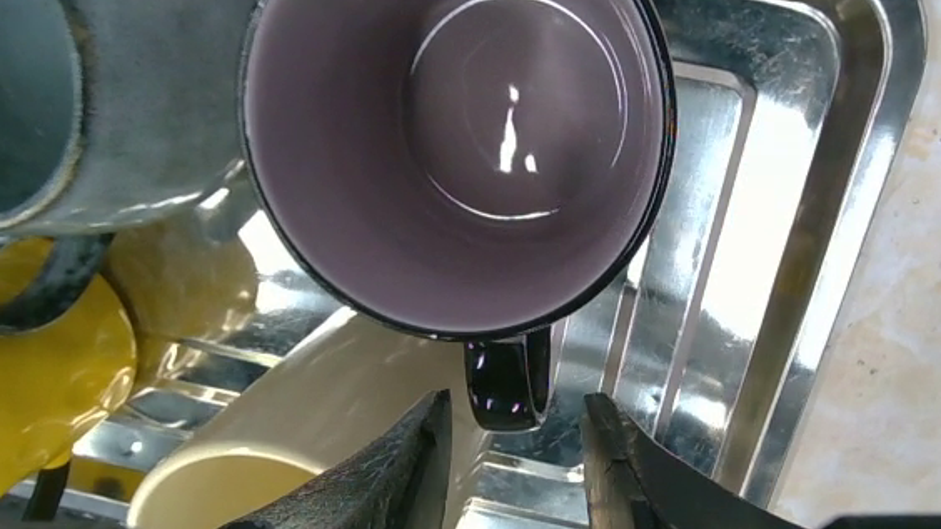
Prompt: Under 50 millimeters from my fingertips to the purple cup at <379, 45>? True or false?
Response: false

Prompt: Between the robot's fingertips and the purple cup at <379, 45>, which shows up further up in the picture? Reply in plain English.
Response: In the picture, the purple cup at <379, 45> appears further up.

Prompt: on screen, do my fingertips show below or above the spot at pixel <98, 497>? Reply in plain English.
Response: In the image, the fingertips are above the spot at pixel <98, 497>.

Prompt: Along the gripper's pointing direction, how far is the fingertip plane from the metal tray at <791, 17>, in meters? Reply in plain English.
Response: To be level with the metal tray at <791, 17>, the gripper must still advance 0.107 meters.

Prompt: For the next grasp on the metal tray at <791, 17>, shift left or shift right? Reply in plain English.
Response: The lateral correction needed for the metal tray at <791, 17> is to the right.

